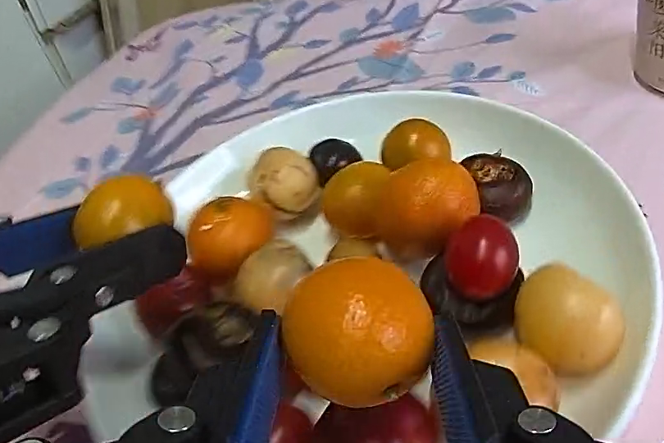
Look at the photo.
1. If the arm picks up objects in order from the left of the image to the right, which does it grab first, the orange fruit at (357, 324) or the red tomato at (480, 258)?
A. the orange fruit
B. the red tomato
A
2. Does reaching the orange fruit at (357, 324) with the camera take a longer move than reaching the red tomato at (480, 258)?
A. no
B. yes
A
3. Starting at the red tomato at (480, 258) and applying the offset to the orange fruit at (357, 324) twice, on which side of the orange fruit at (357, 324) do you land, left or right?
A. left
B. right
A
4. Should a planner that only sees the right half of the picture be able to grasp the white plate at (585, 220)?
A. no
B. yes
B
